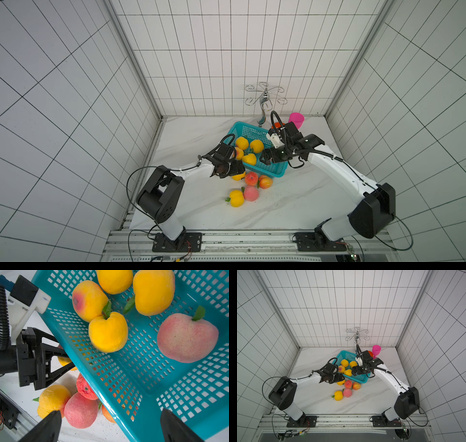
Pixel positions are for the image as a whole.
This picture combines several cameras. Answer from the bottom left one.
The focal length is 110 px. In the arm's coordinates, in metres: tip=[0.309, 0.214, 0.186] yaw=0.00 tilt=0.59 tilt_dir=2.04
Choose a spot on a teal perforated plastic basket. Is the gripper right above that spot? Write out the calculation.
Teal perforated plastic basket: pixel (144, 374)
Where the gripper would land: (131, 384)
Gap right in the image ≈ 0.026 m
Gap up in the image ≈ 0.017 m
Image right, in the arm's axes = (cos(yaw), sin(yaw)) = (cos(0.00), sin(0.00)) = (1.000, 0.000)
Image up, in the arm's axes = (-sin(yaw), cos(yaw)) = (0.000, 1.000)
Move = gap right * image right + gap up * image up = 0.026 * (1.000, 0.000) + 0.017 * (0.000, 1.000) = (0.026, 0.017) m
Target = tip + move = (0.309, 0.214) + (0.026, 0.017) = (0.335, 0.231) m
Length of the move = sqrt(0.026^2 + 0.017^2) = 0.031 m
Lined up (within 0.02 m)? 0.031 >= 0.02, so no
